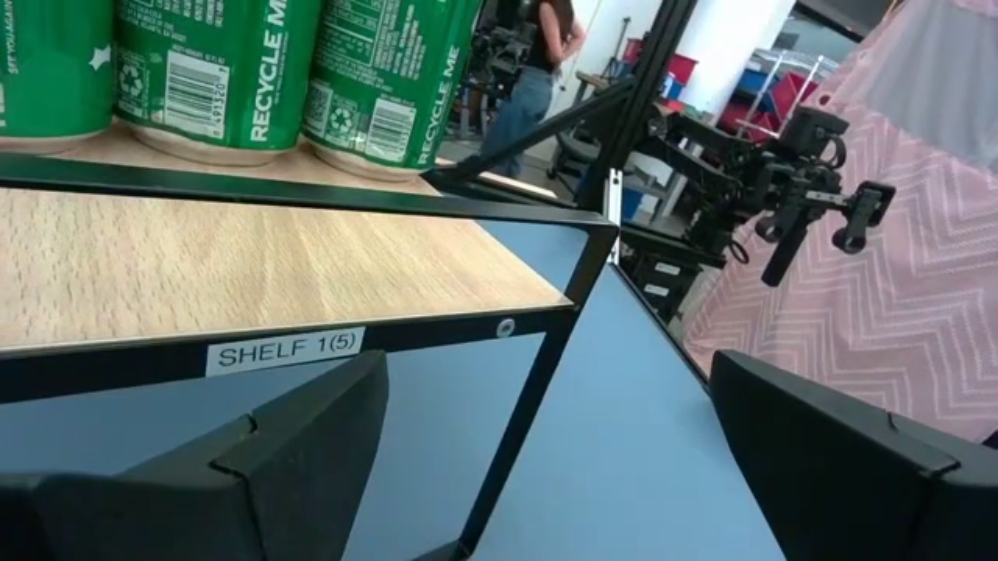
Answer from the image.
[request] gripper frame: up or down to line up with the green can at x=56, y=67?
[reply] up
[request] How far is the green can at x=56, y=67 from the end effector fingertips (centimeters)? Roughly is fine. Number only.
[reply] 16
